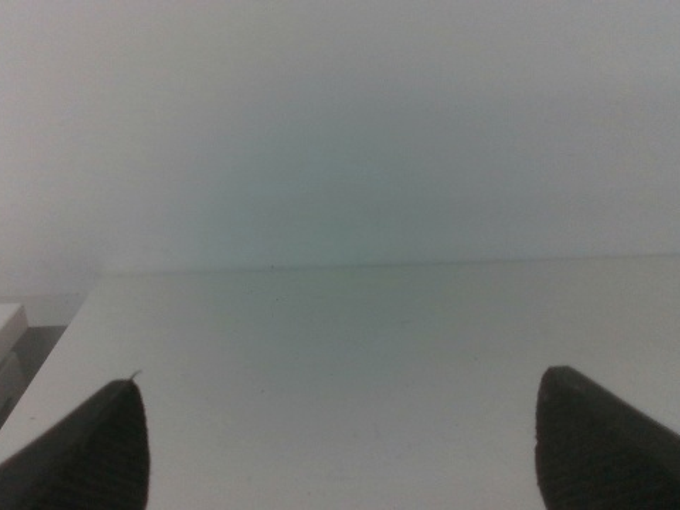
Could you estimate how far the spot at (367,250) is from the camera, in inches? Roughly 25.9 in.
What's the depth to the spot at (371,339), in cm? Roughly 52.8 cm.
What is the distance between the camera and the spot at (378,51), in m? Roughly 0.579 m.
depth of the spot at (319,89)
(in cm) Roughly 59.1 cm.
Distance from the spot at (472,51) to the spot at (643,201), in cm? Roughly 23.3 cm.
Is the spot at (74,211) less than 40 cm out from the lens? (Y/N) N.
